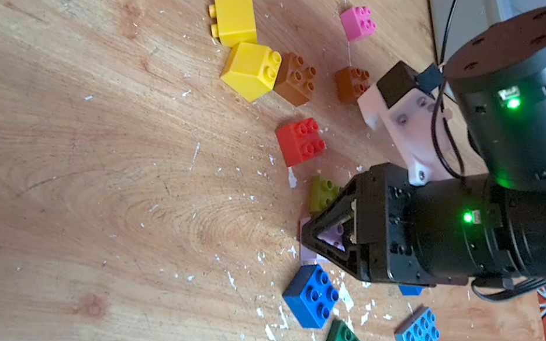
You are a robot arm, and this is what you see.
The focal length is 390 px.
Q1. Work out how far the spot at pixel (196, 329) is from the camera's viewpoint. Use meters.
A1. 0.252 meters

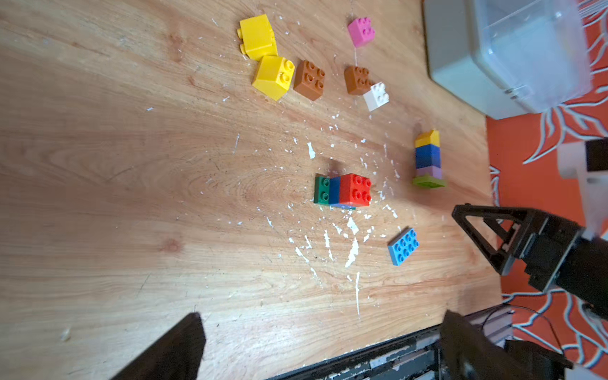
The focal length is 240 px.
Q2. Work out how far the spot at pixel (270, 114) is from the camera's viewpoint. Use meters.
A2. 0.274 meters

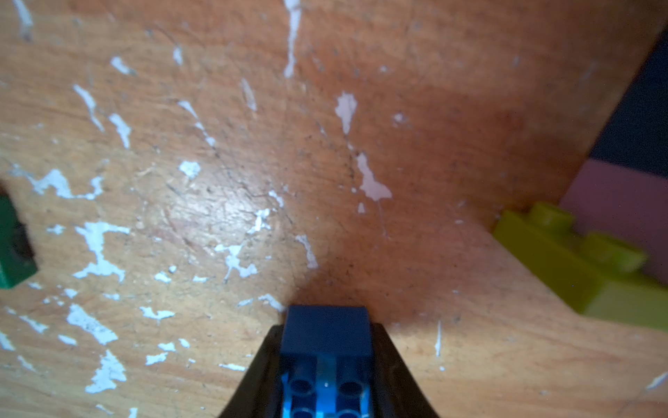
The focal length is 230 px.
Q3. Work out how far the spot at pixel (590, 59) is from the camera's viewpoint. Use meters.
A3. 0.060 meters

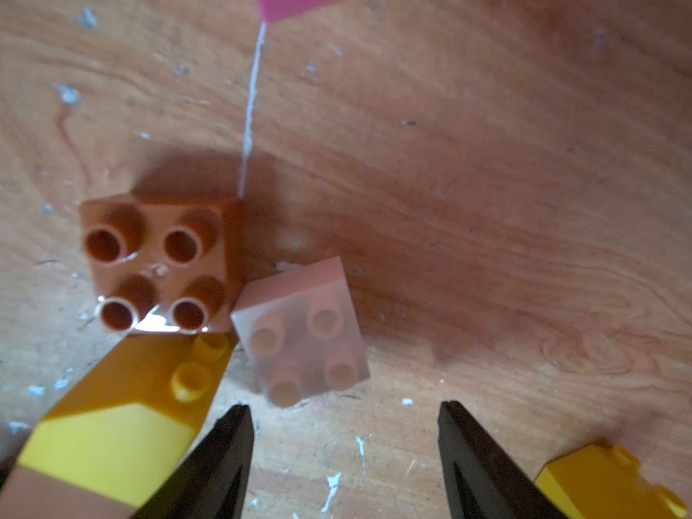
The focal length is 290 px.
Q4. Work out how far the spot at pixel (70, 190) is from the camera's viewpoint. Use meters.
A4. 0.083 meters

